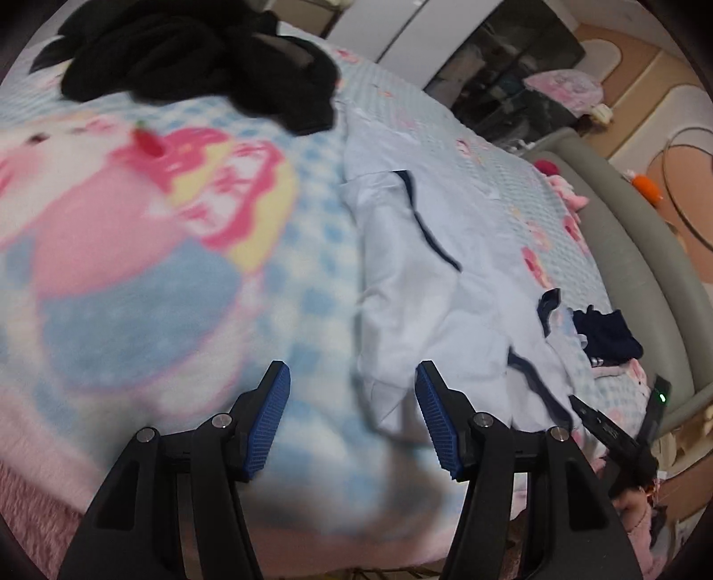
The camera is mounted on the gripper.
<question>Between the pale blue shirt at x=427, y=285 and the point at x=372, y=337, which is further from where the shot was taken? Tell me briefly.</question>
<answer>Probably the pale blue shirt at x=427, y=285.</answer>
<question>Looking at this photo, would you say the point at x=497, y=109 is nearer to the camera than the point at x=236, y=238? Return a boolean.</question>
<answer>False</answer>
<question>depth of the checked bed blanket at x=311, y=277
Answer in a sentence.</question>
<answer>The checked bed blanket at x=311, y=277 sits about 14.3 centimeters away.</answer>
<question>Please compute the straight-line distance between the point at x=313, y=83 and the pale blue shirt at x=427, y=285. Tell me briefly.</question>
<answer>approx 28.6 centimeters</answer>
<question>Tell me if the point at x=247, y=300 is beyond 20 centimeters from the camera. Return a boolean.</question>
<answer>False</answer>
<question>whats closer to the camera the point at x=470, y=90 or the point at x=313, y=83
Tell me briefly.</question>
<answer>The point at x=313, y=83, I think.</answer>
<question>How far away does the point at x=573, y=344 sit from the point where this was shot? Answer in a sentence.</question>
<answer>The point at x=573, y=344 sits about 34.1 centimeters away.</answer>
